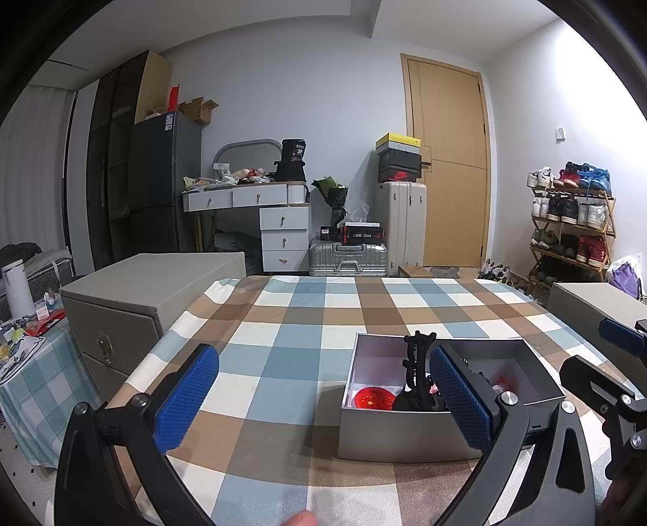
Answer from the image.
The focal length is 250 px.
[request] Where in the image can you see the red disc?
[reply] <374, 398>
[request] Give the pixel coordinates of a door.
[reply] <449, 170>
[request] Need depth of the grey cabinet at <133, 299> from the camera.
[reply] 0.329 metres
